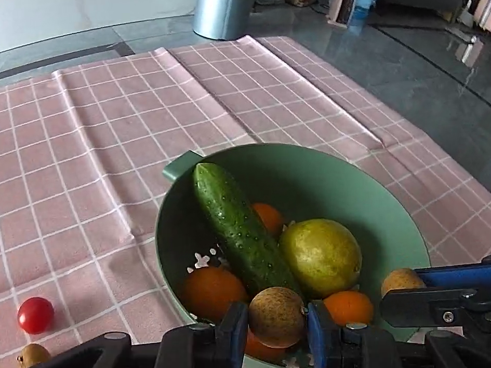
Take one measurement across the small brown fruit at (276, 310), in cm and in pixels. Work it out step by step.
Actual size ≈ 2.4 cm
Edges: (276, 287), (276, 348)
Size in the image = 348 - 287 = 61 px
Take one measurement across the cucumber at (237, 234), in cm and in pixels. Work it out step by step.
Actual size ≈ 3.3 cm
Edges: (221, 243), (262, 222)
Size in the image = √((262 - 221)² + (243 - 222)²) = 46 px
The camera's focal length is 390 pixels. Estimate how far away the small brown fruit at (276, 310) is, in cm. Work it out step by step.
Depth = focal length · actual size / size in the image = 390 · 2.4 / 61 = 15.3 cm
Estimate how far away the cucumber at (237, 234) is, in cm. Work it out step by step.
Depth = focal length · actual size / size in the image = 390 · 3.3 / 46 = 28.0 cm
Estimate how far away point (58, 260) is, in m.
0.289
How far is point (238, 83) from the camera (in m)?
0.541
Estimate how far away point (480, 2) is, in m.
3.218
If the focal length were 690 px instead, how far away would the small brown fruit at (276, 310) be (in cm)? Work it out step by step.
Depth = focal length · actual size / size in the image = 690 · 2.4 / 61 = 27.1 cm
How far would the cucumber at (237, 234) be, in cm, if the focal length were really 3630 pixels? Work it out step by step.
Depth = focal length · actual size / size in the image = 3630 · 3.3 / 46 = 260.4 cm
